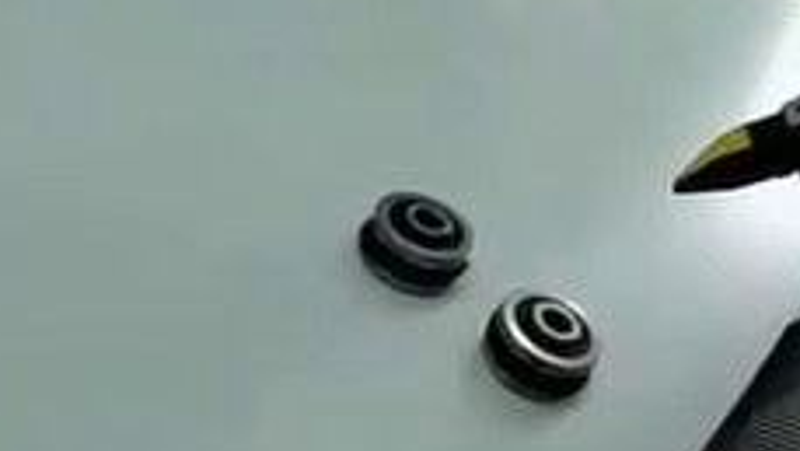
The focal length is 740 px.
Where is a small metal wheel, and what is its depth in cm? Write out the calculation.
Location: (413, 242)
Edge pixels: (378, 205), (452, 279)
Span in pixels = √((452 − 378)² + (279 − 205)²) = 105 px
Actual span ≈ 4.1 cm
Depth = focal length × actual span ÷ span in pixels = 740 × 4.1 ÷ 105 = 28.9 cm
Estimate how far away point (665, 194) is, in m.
0.44
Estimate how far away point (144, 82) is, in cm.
34.8
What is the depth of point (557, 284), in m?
0.32
